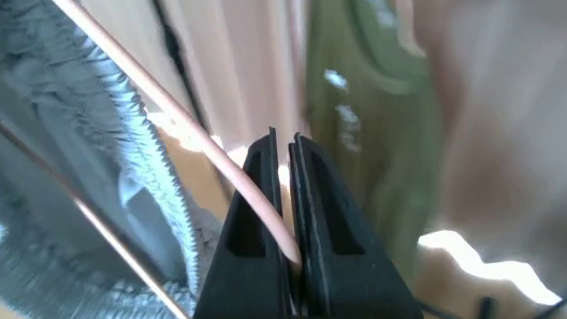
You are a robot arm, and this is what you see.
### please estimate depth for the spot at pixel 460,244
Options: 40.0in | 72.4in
40.0in

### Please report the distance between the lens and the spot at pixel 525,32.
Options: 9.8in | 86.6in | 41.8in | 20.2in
20.2in

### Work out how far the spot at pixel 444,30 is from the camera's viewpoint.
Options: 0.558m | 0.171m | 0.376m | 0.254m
0.558m

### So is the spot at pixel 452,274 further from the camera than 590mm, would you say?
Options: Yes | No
Yes

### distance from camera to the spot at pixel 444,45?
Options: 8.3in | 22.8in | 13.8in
22.8in

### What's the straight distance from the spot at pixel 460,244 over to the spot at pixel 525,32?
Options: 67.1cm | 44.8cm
67.1cm

